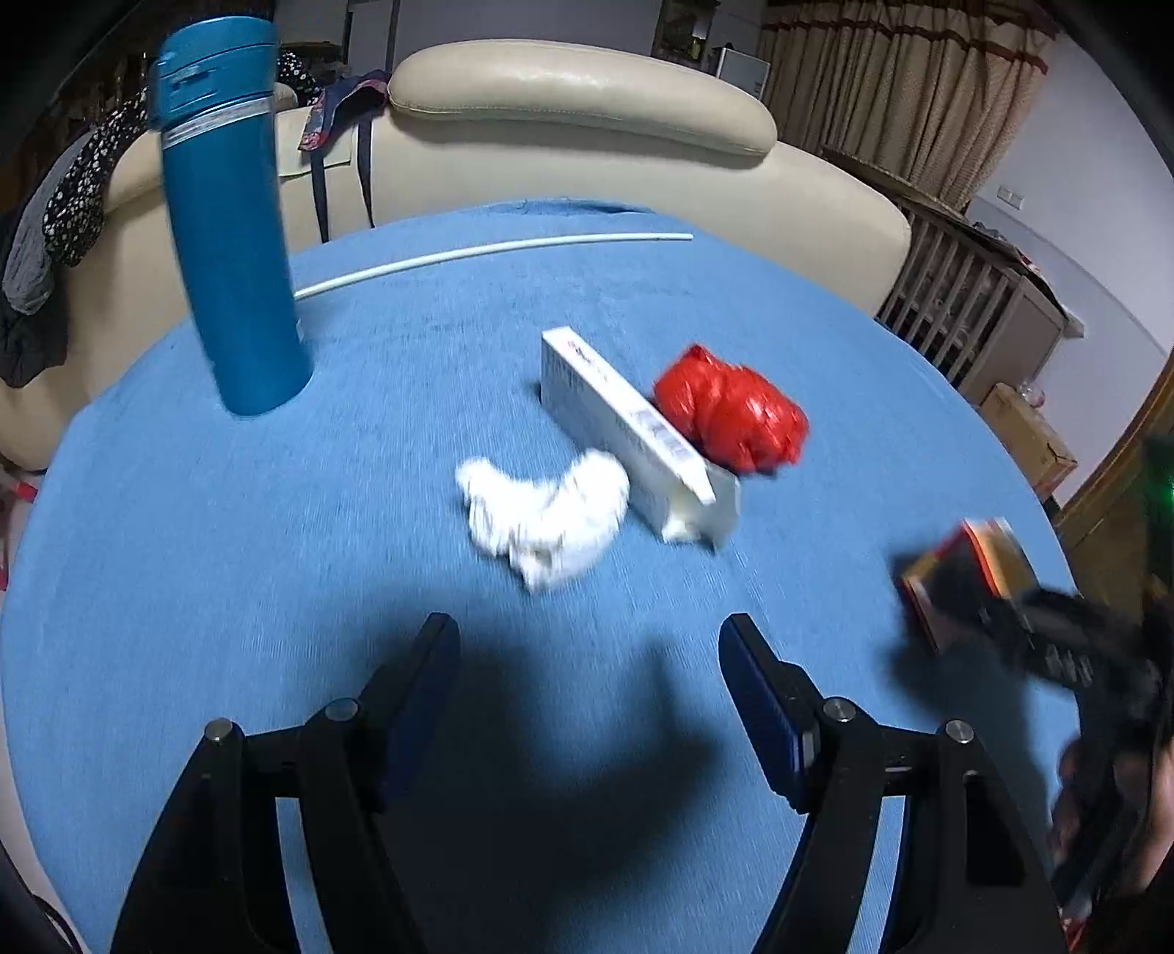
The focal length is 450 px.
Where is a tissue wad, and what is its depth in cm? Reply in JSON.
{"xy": [547, 514], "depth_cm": 14.7}
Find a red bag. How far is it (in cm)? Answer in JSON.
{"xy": [731, 419], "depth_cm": 20.5}
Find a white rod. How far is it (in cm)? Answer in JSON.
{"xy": [519, 244], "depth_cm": 38.9}
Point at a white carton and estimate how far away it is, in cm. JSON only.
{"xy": [632, 434], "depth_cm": 17.3}
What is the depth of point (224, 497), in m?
0.169
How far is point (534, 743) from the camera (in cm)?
13.3
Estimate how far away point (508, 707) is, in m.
0.140
